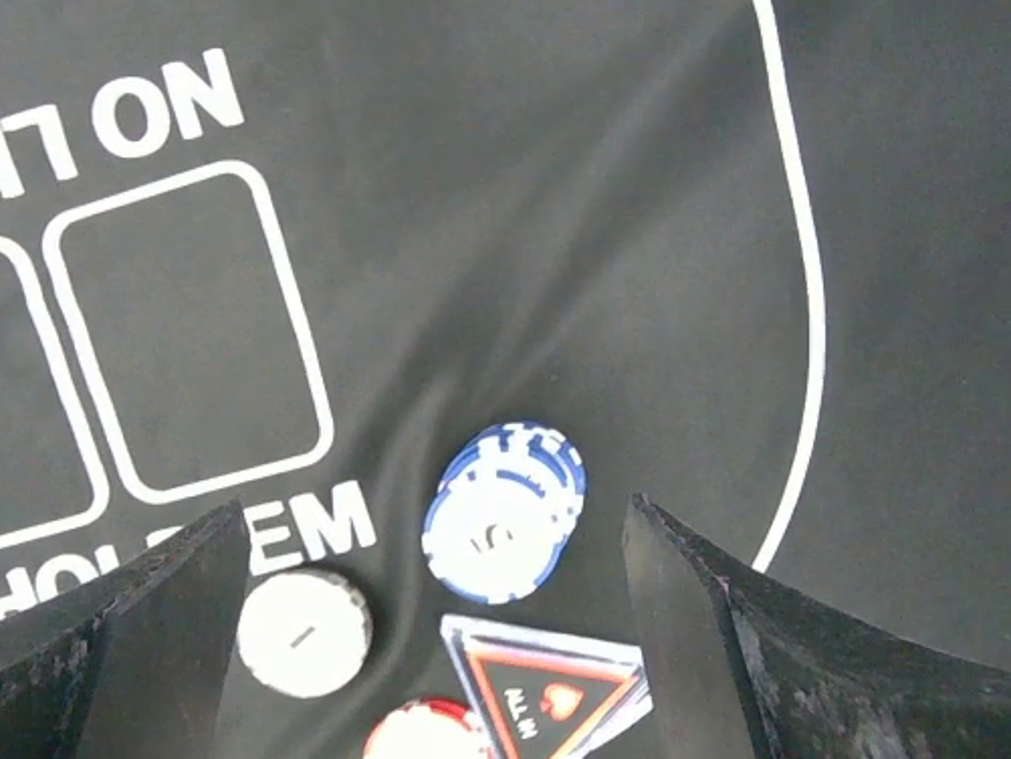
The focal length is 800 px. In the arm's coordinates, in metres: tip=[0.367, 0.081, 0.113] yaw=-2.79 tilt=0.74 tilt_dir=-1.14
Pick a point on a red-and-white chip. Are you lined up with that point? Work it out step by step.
Red-and-white chip: pixel (428, 749)
Where the gripper would land, going straight down: (466, 450)
Gap right in the picture ≈ -0.014 m
Gap up in the picture ≈ -0.100 m
Picture right, in the arm's axes = (cos(yaw), sin(yaw)) = (cos(-2.79), sin(-2.79)) = (-0.939, -0.344)
Picture up, in the arm's axes = (-sin(yaw), cos(yaw)) = (0.344, -0.939)
Move = gap right × picture right + gap up × picture up = -0.014 × (-0.939, -0.344) + (-0.100) × (0.344, -0.939) = (-0.021, 0.099) m
New position = tip + move = (0.367, 0.081) + (-0.021, 0.099) = (0.346, 0.180) m
Length of the move = √((-0.021)² + 0.099²) = 0.101 m
Lined up (within 0.02 m)? 0.101 ≥ 0.02, so no
